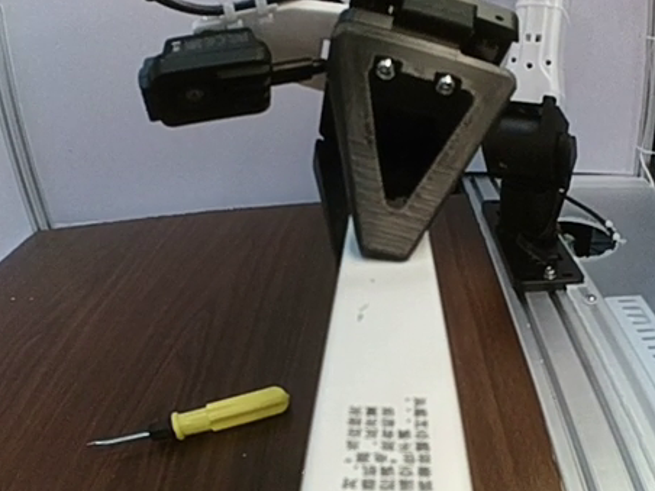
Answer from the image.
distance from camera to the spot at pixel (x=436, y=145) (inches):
6
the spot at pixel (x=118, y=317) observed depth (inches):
18
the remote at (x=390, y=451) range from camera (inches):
3
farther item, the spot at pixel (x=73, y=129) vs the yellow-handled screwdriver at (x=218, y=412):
spot at pixel (x=73, y=129)
